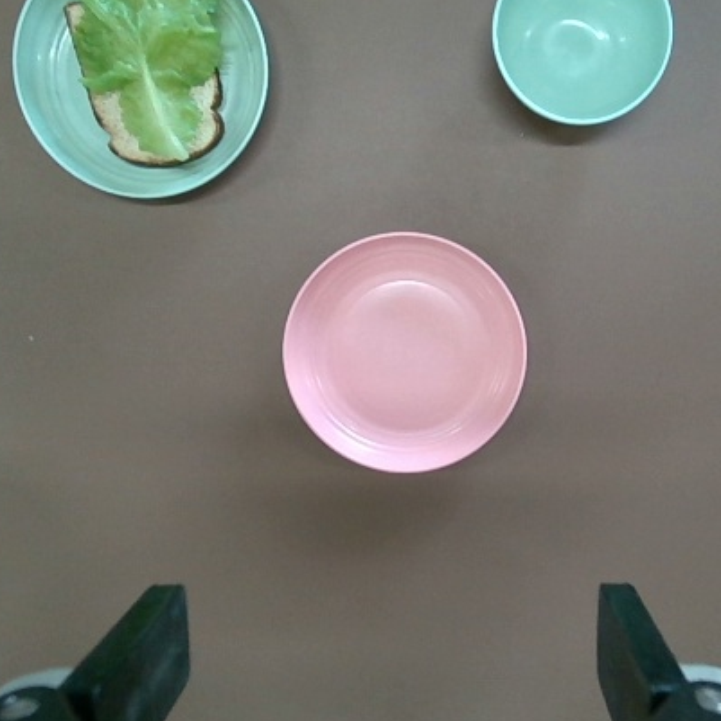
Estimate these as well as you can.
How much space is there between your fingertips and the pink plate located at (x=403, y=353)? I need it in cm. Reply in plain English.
Around 43.1 cm, I'd say.
